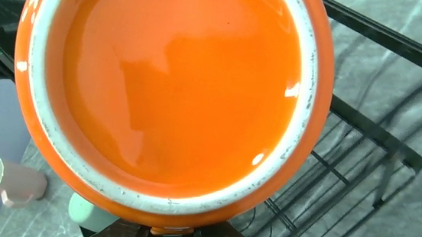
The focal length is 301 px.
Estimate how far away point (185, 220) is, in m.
0.083
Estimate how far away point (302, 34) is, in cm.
7.1
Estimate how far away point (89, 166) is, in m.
0.075
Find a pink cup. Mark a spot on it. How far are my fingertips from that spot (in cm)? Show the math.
Where the fingertips would meet: pixel (178, 190), depth: about 14.9 cm
Pink cup: pixel (11, 181), depth: about 59.7 cm
Forward = object depth - fingertip depth = 59.7 - 14.9 = 44.8 cm
Right of the fingertips: about -35.1 cm
Down from the fingertips: about 3.9 cm
Total distance = sqrt(forward^2 + right^2 + down^2) = sqrt(44.8^2 + (-35.1)^2 + 3.9^2) = 57.0 cm
